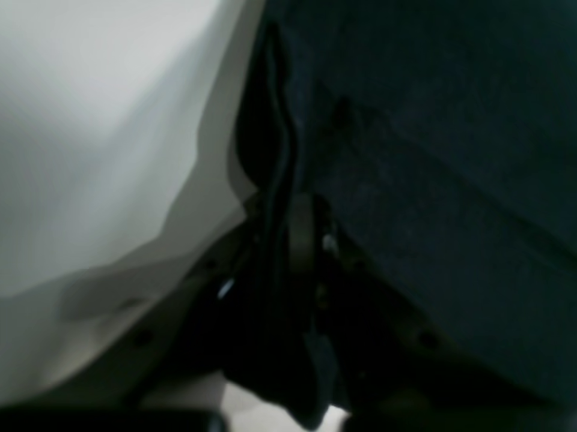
is the spot at pixel (204, 121) further away than 250 millimeters from cam
Answer in JSON.

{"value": false}

What distance separates the spot at pixel (424, 250) from the camera? In millimeters, please. Answer in JSON.

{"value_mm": 137}

How far is the spot at pixel (228, 105) to the spot at pixel (219, 264)? In millimeters, please. Answer in JSON.

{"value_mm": 52}

depth from camera for the spot at pixel (64, 21)
In millimeters, please. Answer in JSON.

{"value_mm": 86}

Estimate the distance from the camera to the spot at pixel (228, 105). In millimeters, please. Answer in JSON.

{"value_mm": 105}

In this picture, how far from the camera is the spot at pixel (190, 77)? In millimeters, please. Answer in JSON.

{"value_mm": 99}

From the camera, how far is the spot at pixel (17, 105)? In millimeters, please. Answer in JSON.

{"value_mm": 84}

